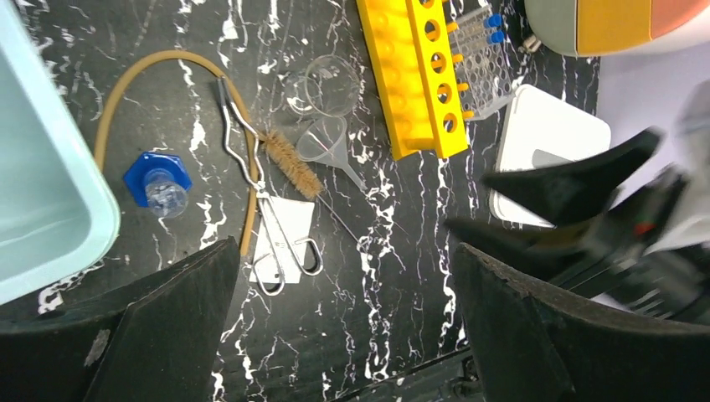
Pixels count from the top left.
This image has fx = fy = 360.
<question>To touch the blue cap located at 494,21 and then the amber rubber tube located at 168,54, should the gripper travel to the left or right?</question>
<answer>left</answer>
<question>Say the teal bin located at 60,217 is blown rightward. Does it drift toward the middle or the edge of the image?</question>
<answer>the middle</answer>
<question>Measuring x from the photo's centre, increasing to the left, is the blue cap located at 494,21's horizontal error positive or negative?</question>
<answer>negative</answer>
